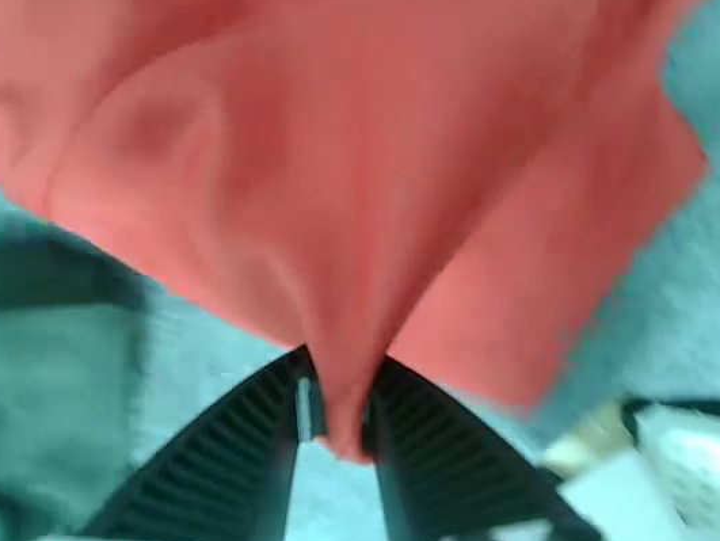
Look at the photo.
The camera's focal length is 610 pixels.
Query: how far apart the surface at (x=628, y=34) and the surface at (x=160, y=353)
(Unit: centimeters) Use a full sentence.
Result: The distance from the surface at (x=628, y=34) to the surface at (x=160, y=353) is 17.7 centimeters.
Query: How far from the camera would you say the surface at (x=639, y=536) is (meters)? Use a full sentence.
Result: Along the camera's viewing axis, the surface at (x=639, y=536) is 0.180 meters out.
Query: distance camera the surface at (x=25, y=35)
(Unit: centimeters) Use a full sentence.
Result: Along the camera's viewing axis, the surface at (x=25, y=35) is 15.9 centimeters out.
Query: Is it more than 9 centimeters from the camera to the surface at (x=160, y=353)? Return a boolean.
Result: True
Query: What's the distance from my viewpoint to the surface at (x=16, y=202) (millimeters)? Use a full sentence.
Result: The estimated depth of the surface at (x=16, y=202) from the camera is 191 millimeters.
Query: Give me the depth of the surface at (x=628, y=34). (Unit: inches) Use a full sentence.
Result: The depth of the surface at (x=628, y=34) is 6.2 inches.
